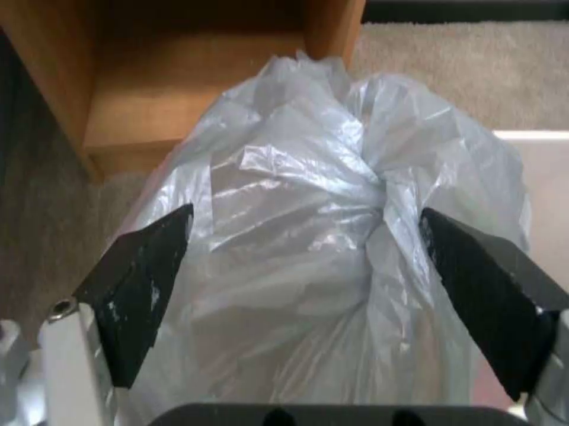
[request] Is point [322, 49] farther from the camera than point [531, 115], or is it the other way around?
[reply] Point [531, 115].
[request] What distance is point [176, 32] from the camera at?
[reply] 54.4cm.
[request] Distance of point [229, 44] from the lens?
[reply] 54.7cm.
[request] checking depth order, point [149, 147] or point [166, 50] nearer the camera?
[reply] Point [149, 147].
[request] Point [75, 158] is how far from the camera?
[reply] 48.0cm.
